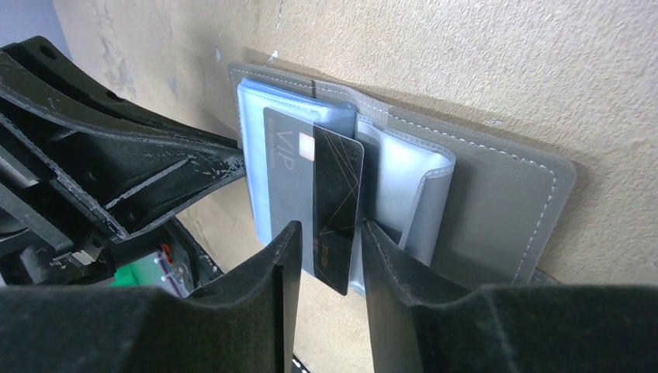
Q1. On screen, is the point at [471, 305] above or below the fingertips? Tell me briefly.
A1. In the image, the point at [471, 305] is below the fingertips.

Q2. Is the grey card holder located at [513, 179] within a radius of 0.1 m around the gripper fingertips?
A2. Yes.

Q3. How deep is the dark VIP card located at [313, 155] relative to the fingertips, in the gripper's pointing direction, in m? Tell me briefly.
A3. 0.017 m along the approach axis.

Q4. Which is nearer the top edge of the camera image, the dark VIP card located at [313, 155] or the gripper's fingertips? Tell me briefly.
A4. The dark VIP card located at [313, 155] is nearer the top of the camera image than the gripper's fingertips.

